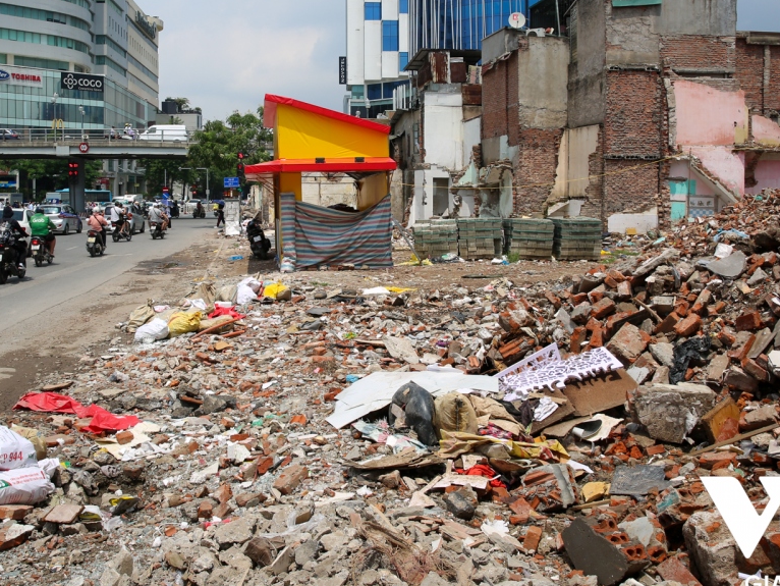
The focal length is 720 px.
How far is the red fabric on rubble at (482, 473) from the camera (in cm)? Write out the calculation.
Opposite edges: (460, 483), (496, 473)
Real size ≈ 24.4 cm
Size in pixels = √((496 − 460)² + (483 − 473)²) = 37 px
Distance from the camera = focal length × real size / size in pixels = 720 × 24.4 / 37 = 474.8 cm
